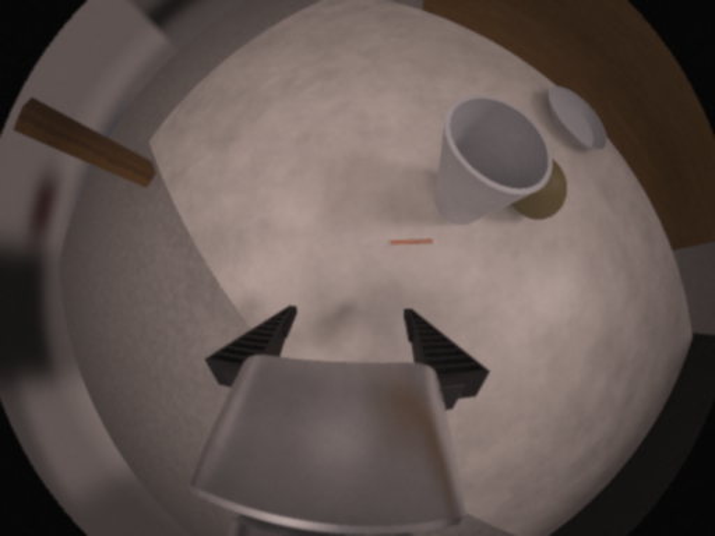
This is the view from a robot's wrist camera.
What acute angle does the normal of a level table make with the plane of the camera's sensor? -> 81 deg
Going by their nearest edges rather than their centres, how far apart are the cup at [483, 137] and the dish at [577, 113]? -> 0.157 meters
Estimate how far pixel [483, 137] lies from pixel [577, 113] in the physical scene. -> 0.253 meters
